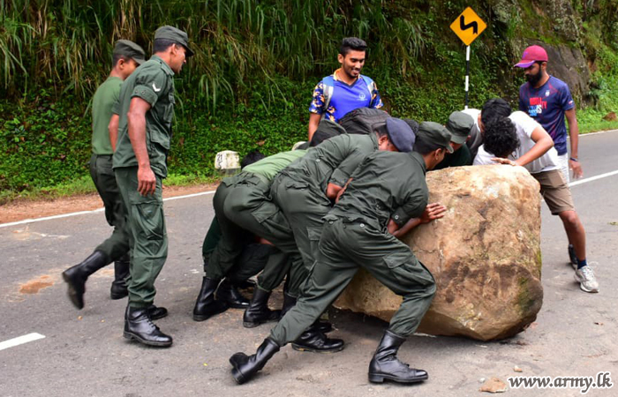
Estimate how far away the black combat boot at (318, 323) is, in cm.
433.6
